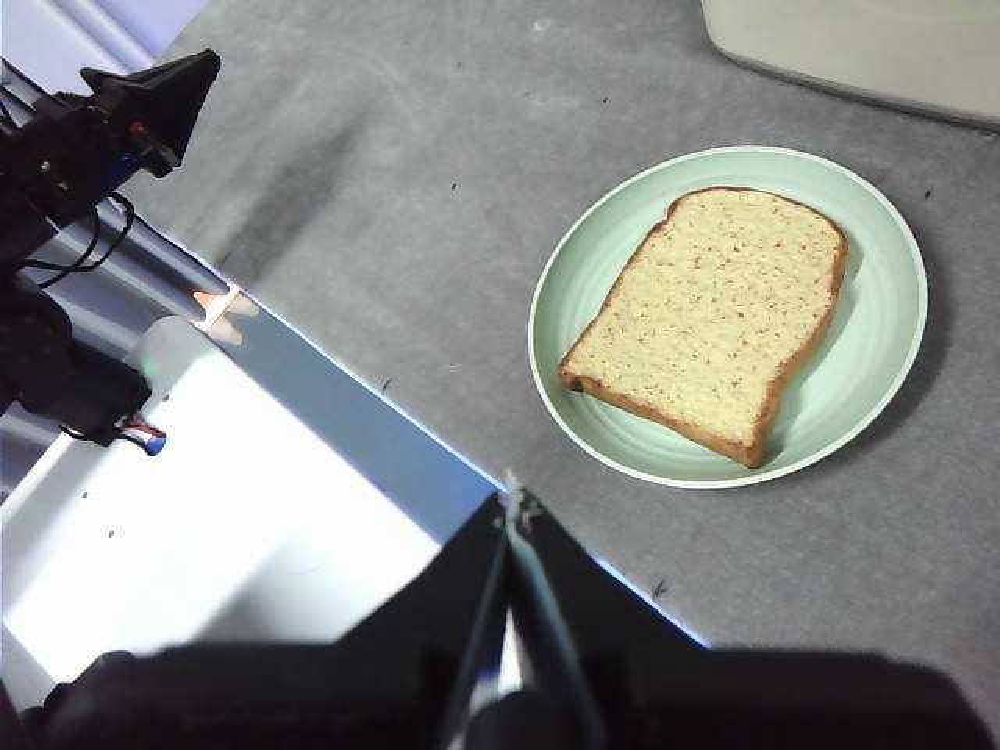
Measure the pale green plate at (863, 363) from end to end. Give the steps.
True span ≈ 19.5 cm
Edges: (531, 366), (922, 268)
Span in the image = √((922 − 531)² + (366 − 268)²) = 403 px
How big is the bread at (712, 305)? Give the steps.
True span ≈ 14.1 cm
Edges: (657, 421), (767, 192)
Span in the image = √((767 − 657)² + (421 − 192)²) = 254 px
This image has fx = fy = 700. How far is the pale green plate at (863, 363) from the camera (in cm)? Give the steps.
Distance from the camera = focal length × true span ÷ span in the image = 700 × 19.5 ÷ 403 = 33.9 cm
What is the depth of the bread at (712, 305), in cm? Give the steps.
Distance from the camera = focal length × true span ÷ span in the image = 700 × 14.1 ÷ 254 = 38.9 cm
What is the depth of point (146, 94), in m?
0.42
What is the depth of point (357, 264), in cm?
51.9
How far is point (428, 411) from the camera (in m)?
0.44
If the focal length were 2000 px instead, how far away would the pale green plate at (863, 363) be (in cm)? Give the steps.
Distance from the camera = focal length × true span ÷ span in the image = 2000 × 19.5 ÷ 403 = 96.8 cm
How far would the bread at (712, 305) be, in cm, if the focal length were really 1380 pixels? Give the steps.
Distance from the camera = focal length × true span ÷ span in the image = 1380 × 14.1 ÷ 254 = 76.6 cm
